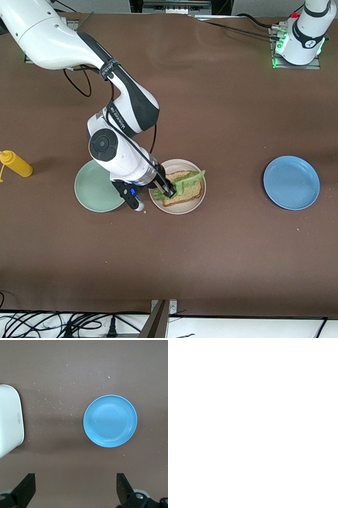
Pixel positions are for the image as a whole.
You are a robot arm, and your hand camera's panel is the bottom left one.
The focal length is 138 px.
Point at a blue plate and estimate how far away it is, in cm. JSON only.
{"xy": [110, 421], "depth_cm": 52.6}
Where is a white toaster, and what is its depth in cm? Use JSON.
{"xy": [2, 426], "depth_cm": 38.7}
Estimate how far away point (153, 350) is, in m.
0.48
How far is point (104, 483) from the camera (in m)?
0.59
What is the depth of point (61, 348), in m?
0.47
